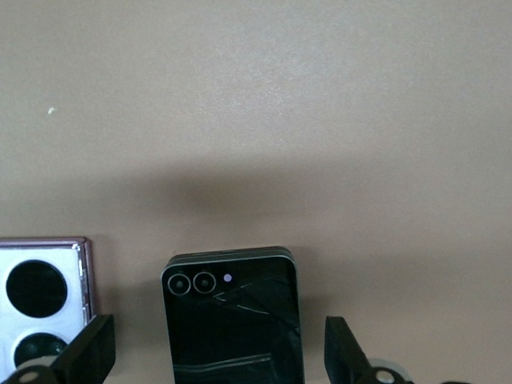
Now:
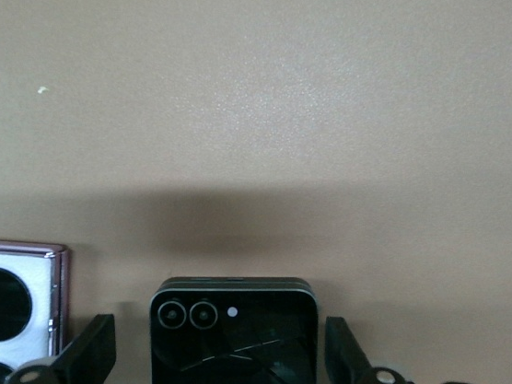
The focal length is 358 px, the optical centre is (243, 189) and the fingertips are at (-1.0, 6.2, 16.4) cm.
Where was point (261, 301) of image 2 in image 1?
[250, 267]
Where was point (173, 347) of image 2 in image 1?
[183, 310]
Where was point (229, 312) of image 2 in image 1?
[224, 278]
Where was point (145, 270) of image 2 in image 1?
[155, 250]
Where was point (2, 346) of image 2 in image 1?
[47, 321]
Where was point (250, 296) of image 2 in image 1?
[240, 264]
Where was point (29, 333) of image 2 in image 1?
[68, 309]
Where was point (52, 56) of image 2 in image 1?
[55, 81]
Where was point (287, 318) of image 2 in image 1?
[273, 279]
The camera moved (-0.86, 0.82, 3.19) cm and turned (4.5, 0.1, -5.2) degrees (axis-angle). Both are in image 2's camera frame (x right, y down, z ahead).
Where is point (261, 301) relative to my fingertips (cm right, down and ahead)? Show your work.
Match in image 1: (250, 267)
Lens distortion: small
With the camera's turn undone = (250, 267) rotated by (-4.5, -0.1, 5.2) degrees = (241, 297)
Parallax in x = 241 - 261 = -20 px
Pixels from centre = 241 - 243 = -2 px
Depth = (focal length * move right - pixels from centre * move ahead) / parallax = (358 * (-0.86) - (-2) * 3.19) / (-20) = (-307.88 - (-6.38)) / (-20) = -301.5 / (-20) = 15.1 cm
Right of the camera = (x - centre x) * depth / focal length = (261 - 243) * 15.1 / 358 = 0.8 cm
Down from the camera = (y - centre y) * depth / focal length = (301 - 189) * 15.1 / 358 = 4.7 cm
From the fingertips = (right, down, depth) - fingertips = (0.8, 4.7, 15.1) - (-1.0, 6.2, 16.4) = (1.8, -1.5, -1.3) cm
Between the fingers? maybe
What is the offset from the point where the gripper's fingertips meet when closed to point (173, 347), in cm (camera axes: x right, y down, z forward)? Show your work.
Match in image 1: (183, 310)
Lens distortion: small
With the camera's turn undone = (183, 310) rotated by (-4.5, -0.1, 5.2) degrees = (168, 336)
Parallax in y = 336 - 347 = -11 px
Pixels from centre = 336 - 189 = 147 px
Depth = (focal length * move down - pixels from centre * move ahead) / parallax = (358 * 0.82 - 147 * 3.19) / (-11) = (293.56 - 468.93) / (-11) = -175.37 / (-11) = 15.9 cm
Right of the camera = (x - centre x) * depth / focal length = (173 - 243) * 15.9 / 358 = -3.1 cm
Down from the camera = (y - centre y) * depth / focal length = (347 - 189) * 15.9 / 358 = 7.0 cm
From the fingertips = (right, down, depth) - fingertips = (-3.1, 7.0, 15.9) - (-1.0, 6.2, 16.4) = (-2.1, 0.8, -0.5) cm
Between the fingers? maybe
